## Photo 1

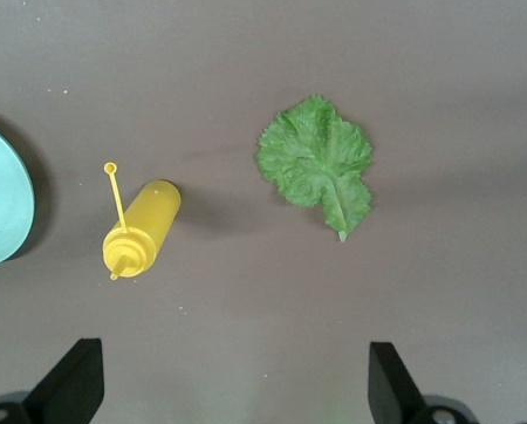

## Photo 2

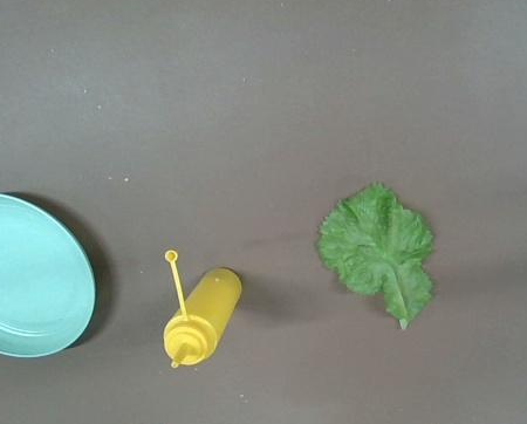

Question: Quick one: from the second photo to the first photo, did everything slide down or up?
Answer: Up.

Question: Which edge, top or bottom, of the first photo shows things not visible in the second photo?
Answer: Bottom.

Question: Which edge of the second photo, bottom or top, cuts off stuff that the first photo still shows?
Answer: Bottom.

